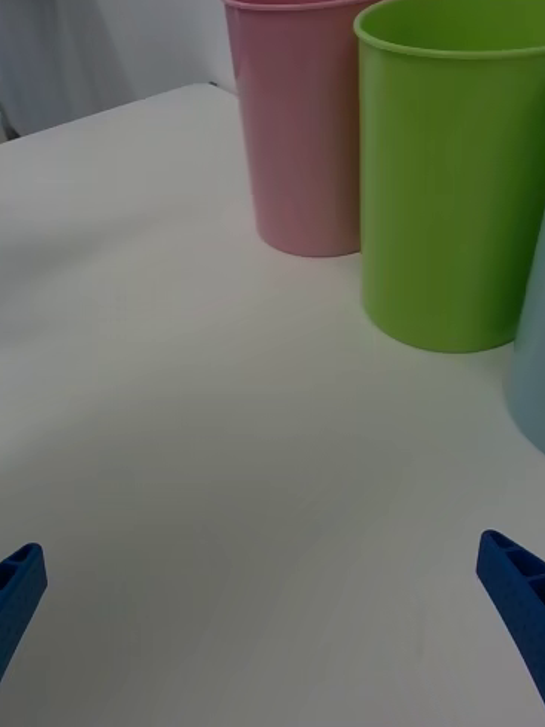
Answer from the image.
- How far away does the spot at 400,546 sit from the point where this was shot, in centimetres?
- 35.1 cm
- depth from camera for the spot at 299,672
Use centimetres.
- 30.1 cm
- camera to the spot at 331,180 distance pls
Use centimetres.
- 53.7 cm
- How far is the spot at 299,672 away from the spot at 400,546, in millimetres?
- 96 mm
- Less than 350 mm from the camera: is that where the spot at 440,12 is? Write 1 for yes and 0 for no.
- 0
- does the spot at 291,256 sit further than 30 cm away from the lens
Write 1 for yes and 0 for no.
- 1
